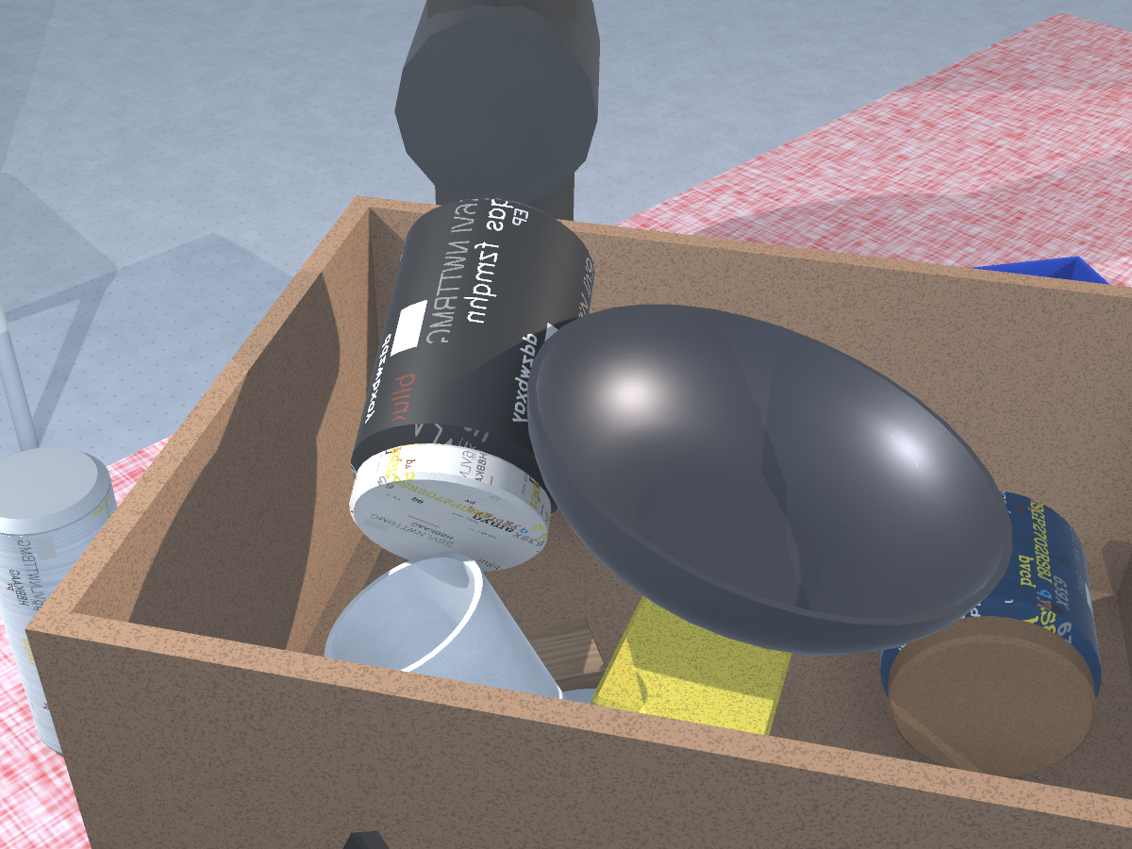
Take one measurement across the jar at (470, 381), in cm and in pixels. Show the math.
True span ~ 14.0 cm
Edge pixels: (443, 551), (500, 199)
Span in pixels = sqrt((500 - 443)**2 + (551 - 199)**2) = 357 px
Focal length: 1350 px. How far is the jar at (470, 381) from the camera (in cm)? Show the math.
Distance from the camera = focal length * true span / span in pixels = 1350 * 14.0 / 357 = 52.9 cm
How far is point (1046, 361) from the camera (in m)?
0.607
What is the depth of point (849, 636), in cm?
41.5
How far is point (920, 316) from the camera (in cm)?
60.8
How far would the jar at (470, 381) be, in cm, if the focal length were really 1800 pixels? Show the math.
Distance from the camera = focal length * true span / span in pixels = 1800 * 14.0 / 357 = 70.6 cm
